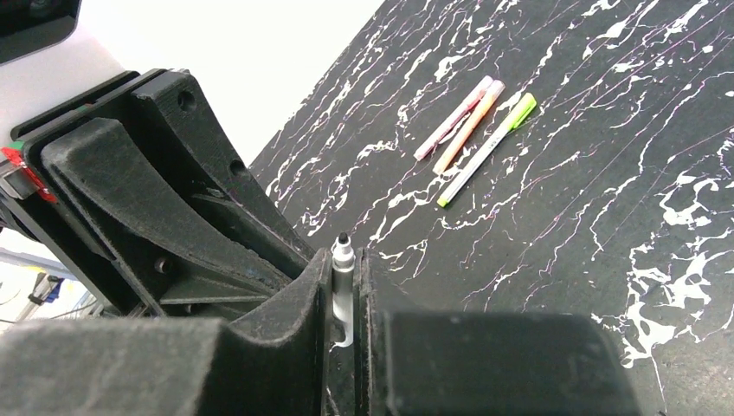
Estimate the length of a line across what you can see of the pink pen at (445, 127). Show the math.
Real size ≈ 11.9 cm
Edges: (416, 159), (491, 78)
Size in the image = sqrt((491 - 416)^2 + (159 - 78)^2) = 110 px
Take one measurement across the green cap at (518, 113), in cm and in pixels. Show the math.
Real size ≈ 3.9 cm
Edges: (507, 128), (532, 96)
Size in the image = sqrt((532 - 507)^2 + (128 - 96)^2) = 41 px
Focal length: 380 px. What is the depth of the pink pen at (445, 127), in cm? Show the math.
Depth = focal length * real size / size in the image = 380 * 11.9 / 110 = 41.1 cm
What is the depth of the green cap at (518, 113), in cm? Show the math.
Depth = focal length * real size / size in the image = 380 * 3.9 / 41 = 36.1 cm
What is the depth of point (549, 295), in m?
0.288
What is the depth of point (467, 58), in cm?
46.1
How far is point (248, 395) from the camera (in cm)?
4.4
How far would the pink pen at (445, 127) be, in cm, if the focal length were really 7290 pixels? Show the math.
Depth = focal length * real size / size in the image = 7290 * 11.9 / 110 = 788.6 cm
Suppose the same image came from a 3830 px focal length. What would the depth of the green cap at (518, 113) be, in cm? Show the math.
Depth = focal length * real size / size in the image = 3830 * 3.9 / 41 = 364.3 cm
